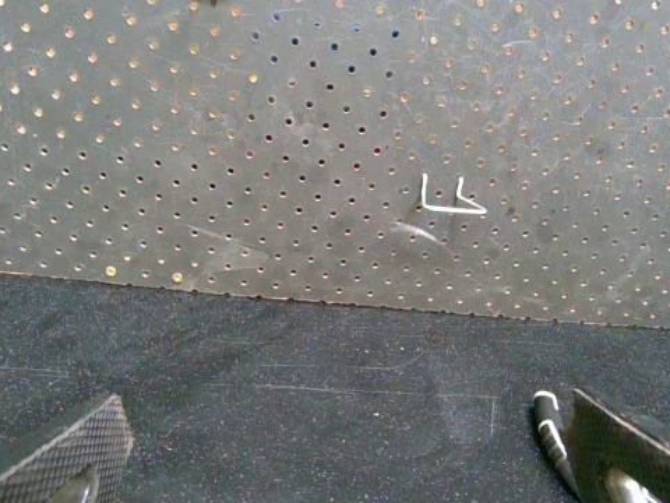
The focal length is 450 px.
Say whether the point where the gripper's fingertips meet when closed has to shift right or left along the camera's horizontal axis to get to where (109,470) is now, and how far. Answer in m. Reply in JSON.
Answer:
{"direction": "left", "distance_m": 0.047}

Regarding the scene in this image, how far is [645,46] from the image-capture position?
0.308 meters

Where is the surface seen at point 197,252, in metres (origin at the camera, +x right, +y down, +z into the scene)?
(-0.108, 0.001, 0.357)

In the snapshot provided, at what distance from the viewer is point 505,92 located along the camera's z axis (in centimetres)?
31.7

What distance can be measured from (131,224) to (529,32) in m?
0.315

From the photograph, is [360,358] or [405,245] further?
[405,245]

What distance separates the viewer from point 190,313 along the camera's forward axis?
348 mm

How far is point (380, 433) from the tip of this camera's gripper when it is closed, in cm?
19.7

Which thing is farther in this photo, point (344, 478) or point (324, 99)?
point (324, 99)

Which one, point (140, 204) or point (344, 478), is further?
point (140, 204)

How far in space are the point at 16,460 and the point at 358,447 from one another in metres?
0.220

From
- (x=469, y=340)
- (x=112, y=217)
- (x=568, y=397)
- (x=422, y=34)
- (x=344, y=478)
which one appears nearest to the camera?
(x=344, y=478)

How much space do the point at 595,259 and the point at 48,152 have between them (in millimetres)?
432

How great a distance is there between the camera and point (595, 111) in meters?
0.324

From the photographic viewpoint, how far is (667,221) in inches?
14.34

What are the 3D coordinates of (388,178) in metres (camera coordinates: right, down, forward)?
(0.040, -0.055, 0.339)

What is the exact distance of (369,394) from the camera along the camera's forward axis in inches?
11.90

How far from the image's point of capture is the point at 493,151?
1.096ft

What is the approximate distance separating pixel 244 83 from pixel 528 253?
10.11 inches

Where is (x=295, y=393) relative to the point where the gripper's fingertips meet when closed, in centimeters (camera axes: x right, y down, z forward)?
(-2.6, 5.6, 19.8)

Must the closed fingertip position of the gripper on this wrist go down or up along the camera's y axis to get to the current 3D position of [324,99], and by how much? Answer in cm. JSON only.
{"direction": "up", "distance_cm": 14.1}

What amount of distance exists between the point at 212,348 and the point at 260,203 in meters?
0.112

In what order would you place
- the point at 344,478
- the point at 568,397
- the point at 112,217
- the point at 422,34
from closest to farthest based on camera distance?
the point at 344,478 → the point at 422,34 → the point at 568,397 → the point at 112,217

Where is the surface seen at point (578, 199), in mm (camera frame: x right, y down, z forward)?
(191, -41, 353)

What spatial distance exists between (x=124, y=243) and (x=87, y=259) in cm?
3.4

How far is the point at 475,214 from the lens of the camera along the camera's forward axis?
1.163 feet

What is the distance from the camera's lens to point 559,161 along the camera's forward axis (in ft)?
1.114
